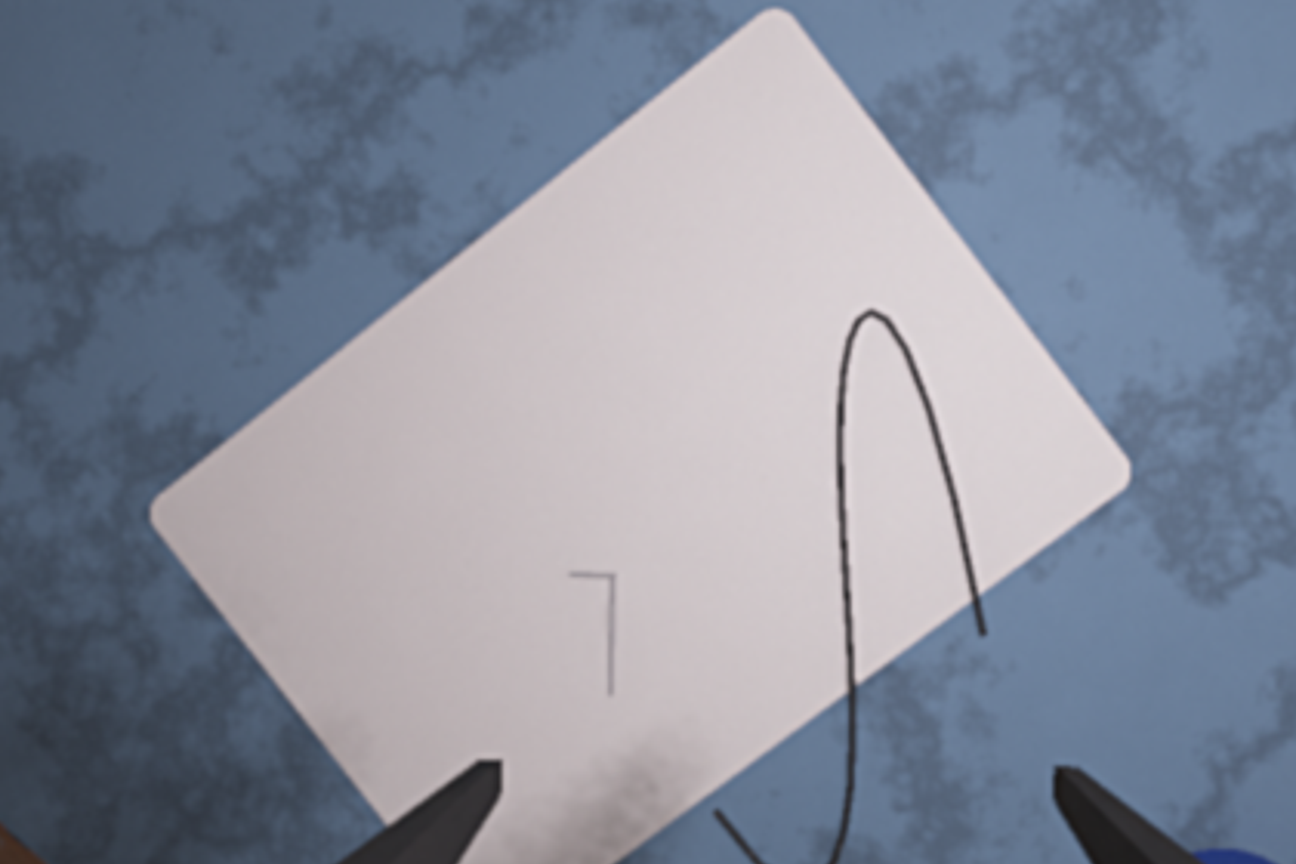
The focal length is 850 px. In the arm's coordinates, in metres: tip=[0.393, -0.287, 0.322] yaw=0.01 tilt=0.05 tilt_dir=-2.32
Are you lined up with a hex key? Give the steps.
Hex key: pixel (612, 597)
Going straight down, the gripper lands at: (798, 523)
Offset right in the image: about -0.087 m
Offset up in the image: about -0.036 m
Image right, in the arm's axes = (cos(yaw), sin(yaw)) = (cos(0.01), sin(0.01)) = (1.000, 0.010)
Image up, in the arm's axes = (-sin(yaw), cos(yaw)) = (-0.010, 1.000)
Move = offset right * image right + offset up * image up = -0.087 * (1.000, 0.010) + (-0.036) * (-0.010, 1.000) = (-0.087, -0.037) m
New position = tip + move = (0.393, -0.287) + (-0.087, -0.037) = (0.306, -0.324) m
Length of the move = sqrt((-0.087)^2 + (-0.037)^2) = 0.095 m
Lined up (within 0.02 m)? 0.095 >= 0.02, so no
